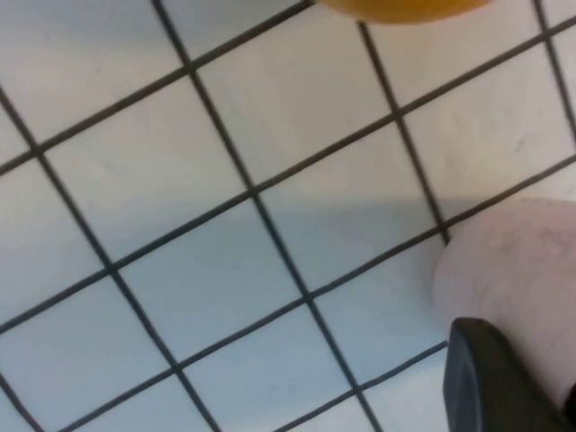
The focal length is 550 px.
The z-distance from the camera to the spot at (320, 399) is 0.232 m.
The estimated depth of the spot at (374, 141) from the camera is 0.205 m.
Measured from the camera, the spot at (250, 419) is 0.229 m away.
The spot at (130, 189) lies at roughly 0.197 m from the camera.
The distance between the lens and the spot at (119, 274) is 0.207 m.
